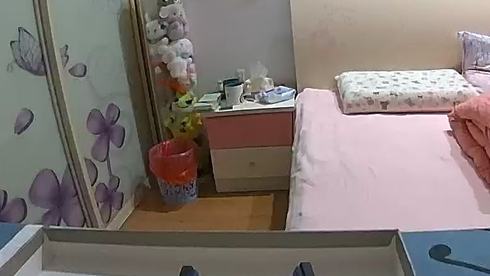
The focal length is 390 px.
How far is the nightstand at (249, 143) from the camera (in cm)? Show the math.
Actual size ~ 47.2 cm
Edges: (247, 101), (253, 190)
Size in pixels = sqrt((253 - 247)**2 + (190 - 101)**2) = 89 px
Depth = focal length * actual size / size in pixels = 390 * 47.2 / 89 = 206.8 cm
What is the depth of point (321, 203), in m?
1.035
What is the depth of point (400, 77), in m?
1.794
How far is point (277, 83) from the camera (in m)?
2.156
